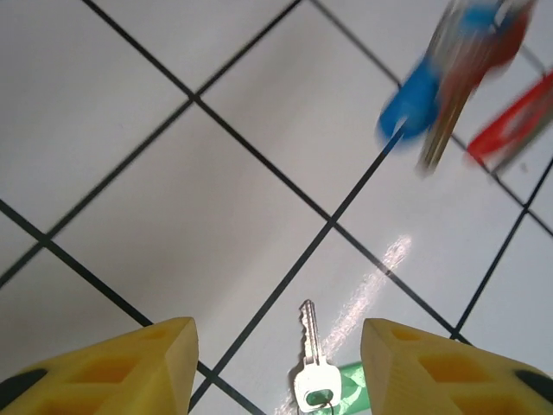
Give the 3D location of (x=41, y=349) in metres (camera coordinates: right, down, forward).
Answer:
(-0.102, 0.061, 0.147)

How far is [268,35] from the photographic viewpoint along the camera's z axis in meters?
0.20

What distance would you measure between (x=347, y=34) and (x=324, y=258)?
0.14m

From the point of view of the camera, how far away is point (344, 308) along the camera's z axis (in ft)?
0.60

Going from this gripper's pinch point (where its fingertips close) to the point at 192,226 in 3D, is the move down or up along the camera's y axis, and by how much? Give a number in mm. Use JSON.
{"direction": "up", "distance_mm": 26}

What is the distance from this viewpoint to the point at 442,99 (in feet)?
0.32

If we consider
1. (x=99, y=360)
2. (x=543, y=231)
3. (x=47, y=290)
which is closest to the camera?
(x=99, y=360)

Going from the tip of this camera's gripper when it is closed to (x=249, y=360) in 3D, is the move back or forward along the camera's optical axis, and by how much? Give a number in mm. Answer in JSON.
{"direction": "forward", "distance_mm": 75}

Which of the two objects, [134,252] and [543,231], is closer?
[134,252]

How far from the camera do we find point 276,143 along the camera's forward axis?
0.619ft

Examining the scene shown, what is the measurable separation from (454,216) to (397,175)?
0.04 meters

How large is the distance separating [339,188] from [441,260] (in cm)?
7.7

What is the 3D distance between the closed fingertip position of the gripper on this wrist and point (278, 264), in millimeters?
85

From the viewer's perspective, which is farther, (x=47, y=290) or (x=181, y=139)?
(x=181, y=139)

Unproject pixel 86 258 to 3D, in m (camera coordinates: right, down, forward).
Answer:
(-0.087, 0.023, 0.157)

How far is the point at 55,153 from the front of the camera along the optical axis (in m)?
0.16

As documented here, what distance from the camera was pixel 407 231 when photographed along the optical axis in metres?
0.20

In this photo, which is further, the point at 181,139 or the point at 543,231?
the point at 543,231

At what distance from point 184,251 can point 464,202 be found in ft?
0.56

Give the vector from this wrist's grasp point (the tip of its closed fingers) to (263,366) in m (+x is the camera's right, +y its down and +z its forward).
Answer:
(-0.007, 0.044, 0.076)

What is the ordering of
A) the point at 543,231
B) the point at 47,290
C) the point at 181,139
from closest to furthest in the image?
the point at 47,290
the point at 181,139
the point at 543,231

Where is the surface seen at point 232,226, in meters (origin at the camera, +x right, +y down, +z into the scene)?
(-0.022, 0.009, 0.176)

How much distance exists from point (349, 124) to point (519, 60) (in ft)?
0.49

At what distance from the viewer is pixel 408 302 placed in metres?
0.20

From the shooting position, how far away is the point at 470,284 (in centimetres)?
20.7

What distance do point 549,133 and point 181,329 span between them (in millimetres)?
282

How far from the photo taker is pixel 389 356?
73mm
